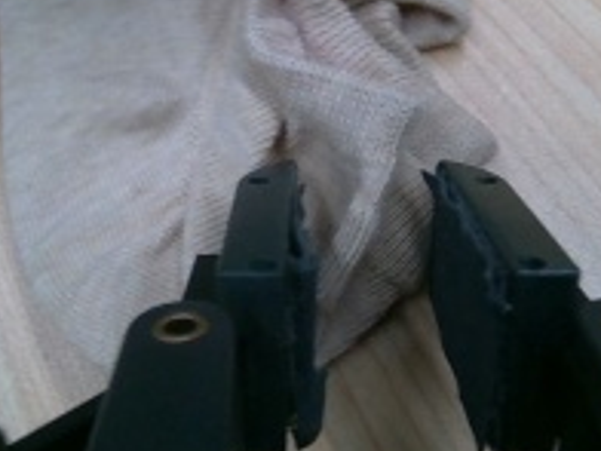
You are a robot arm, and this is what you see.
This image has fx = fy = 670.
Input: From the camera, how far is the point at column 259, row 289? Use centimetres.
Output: 6.7 centimetres.
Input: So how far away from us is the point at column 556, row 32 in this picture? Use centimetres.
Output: 12.8 centimetres.
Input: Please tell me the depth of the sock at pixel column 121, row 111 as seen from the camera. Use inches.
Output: 4.4 inches.
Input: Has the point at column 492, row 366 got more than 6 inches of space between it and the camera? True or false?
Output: False.
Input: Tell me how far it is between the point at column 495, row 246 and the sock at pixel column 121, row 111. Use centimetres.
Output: 6.9 centimetres.
